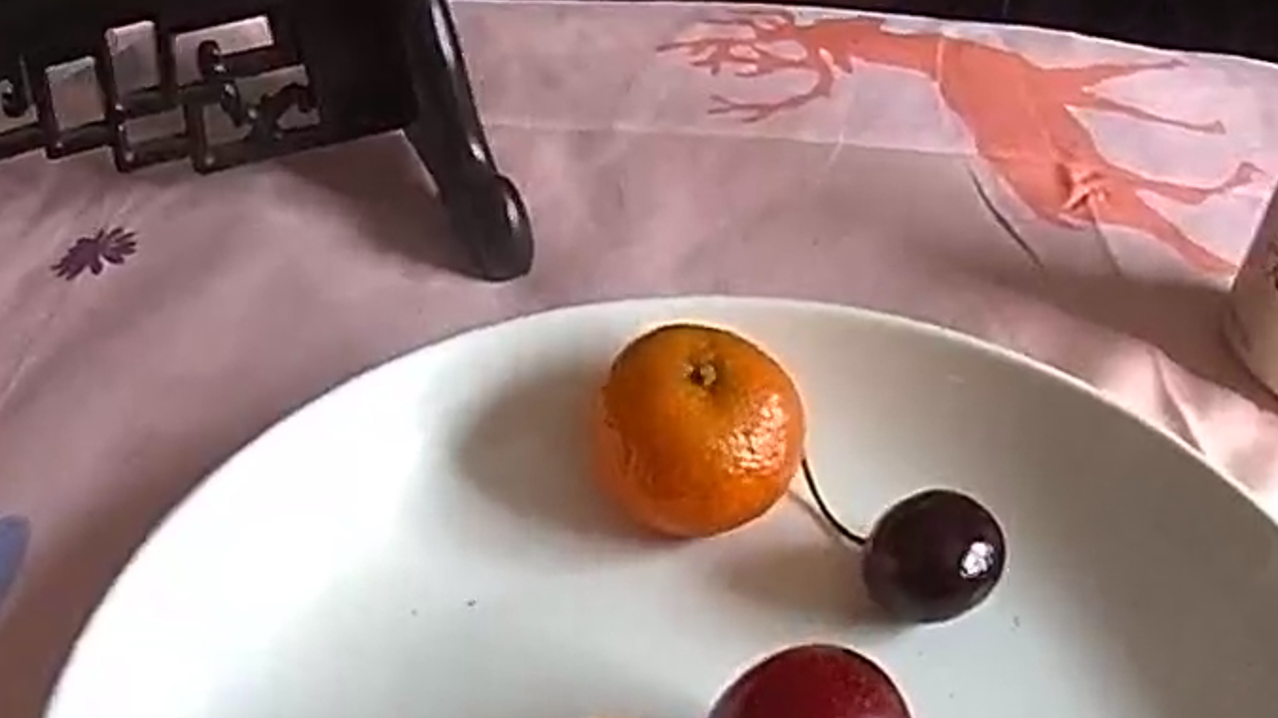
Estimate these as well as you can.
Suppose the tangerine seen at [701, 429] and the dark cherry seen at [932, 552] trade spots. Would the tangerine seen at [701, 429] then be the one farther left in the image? no
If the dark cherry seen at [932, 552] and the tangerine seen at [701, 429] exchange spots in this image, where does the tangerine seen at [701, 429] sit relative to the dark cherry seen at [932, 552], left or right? right
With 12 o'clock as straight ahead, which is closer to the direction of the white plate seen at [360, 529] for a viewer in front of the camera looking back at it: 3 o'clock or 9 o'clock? 3 o'clock
